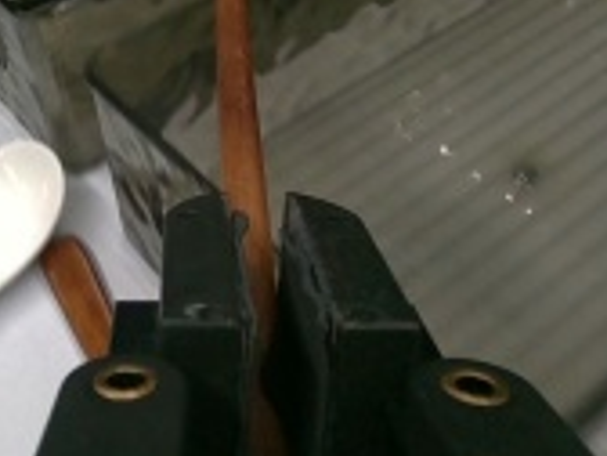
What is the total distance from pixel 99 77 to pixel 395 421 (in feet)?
0.563

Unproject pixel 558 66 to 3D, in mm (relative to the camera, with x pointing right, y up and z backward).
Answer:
(102, 66, -337)

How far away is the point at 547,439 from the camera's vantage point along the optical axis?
0.066 metres

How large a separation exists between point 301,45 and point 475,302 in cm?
10.7

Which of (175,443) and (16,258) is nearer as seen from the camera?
(175,443)

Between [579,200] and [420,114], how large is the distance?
6.6 cm

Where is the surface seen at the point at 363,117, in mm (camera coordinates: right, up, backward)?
(22, 43, -315)

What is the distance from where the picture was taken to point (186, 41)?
250 mm

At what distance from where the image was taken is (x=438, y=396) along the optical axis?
2.78 inches

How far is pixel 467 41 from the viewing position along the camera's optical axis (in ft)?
1.132

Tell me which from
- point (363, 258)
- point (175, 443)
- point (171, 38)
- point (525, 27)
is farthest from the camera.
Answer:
point (525, 27)

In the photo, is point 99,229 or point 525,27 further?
point 525,27

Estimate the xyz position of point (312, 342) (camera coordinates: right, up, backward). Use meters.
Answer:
(0.001, -0.011, -0.080)

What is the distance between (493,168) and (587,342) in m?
0.072

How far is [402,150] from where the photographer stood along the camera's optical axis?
305mm

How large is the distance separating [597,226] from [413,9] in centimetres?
10.9

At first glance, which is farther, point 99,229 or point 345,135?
point 345,135

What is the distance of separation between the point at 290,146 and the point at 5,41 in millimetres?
113

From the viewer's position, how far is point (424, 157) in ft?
0.997

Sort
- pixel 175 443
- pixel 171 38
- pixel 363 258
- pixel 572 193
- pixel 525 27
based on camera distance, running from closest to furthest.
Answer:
pixel 175 443
pixel 363 258
pixel 171 38
pixel 572 193
pixel 525 27

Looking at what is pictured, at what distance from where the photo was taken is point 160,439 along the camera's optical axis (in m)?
0.061

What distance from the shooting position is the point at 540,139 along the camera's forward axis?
312 mm

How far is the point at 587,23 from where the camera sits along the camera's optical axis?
0.355 metres
